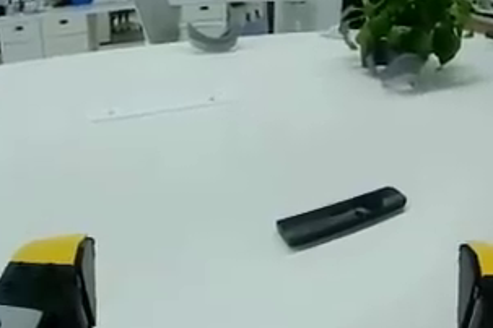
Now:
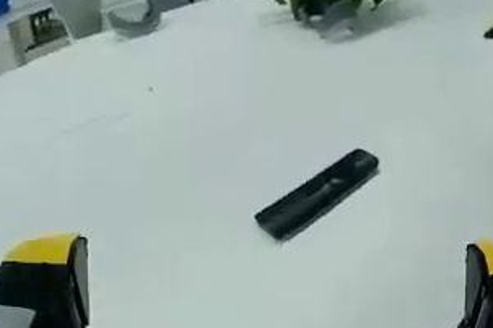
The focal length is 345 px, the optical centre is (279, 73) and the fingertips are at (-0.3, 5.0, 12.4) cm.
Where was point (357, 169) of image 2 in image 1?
[384, 205]
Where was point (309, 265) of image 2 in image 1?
[319, 279]
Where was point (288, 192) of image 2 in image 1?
[314, 209]
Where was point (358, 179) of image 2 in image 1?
[384, 213]
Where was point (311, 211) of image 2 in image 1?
[332, 230]
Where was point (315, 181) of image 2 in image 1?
[342, 205]
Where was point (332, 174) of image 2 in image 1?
[360, 203]
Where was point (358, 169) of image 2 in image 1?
[386, 205]
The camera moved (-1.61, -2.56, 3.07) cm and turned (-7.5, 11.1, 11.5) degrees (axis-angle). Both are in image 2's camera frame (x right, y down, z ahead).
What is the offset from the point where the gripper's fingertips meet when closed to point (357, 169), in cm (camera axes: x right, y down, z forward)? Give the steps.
Same point in image 1: (384, 205)
Lens distortion: too large to triangulate
Depth by eye ≈ 36.1 cm
Right of the camera ≈ 8.5 cm
Down from the camera ≈ 10.5 cm
Offset = (right, down, depth) − fingertips = (8.5, 10.5, 36.1) − (-0.3, 5.0, 12.4) = (8.8, 5.5, 23.7) cm
Would the fingertips close on that exact spot? no
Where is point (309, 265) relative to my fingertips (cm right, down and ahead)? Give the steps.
Same point in image 1: (319, 279)
Lens distortion: large, but it has little effect on this depth
Corrected for the turn = (319, 279) rotated by (7.5, -11.1, -11.5) degrees = (285, 215)
Disparity in y = 215 − 265 = -50 px
Pixels from centre = 215 − 73 = 142 px
Depth = (focal length × move down − pixels from centre × move ahead) / disparity = (345 × (-2.56) − 142 × 3.07) / (-50) = (-883.2 − 435.94) / (-50) = -1319.14 / (-50) = 26.4 cm
Right of the camera ≈ 2.6 cm
Down from the camera ≈ 16.6 cm
Offset = (right, down, depth) − fingertips = (2.6, 16.6, 26.4) − (-0.3, 5.0, 12.4) = (2.9, 11.6, 14.0) cm
Would the fingertips close on that exact spot? no
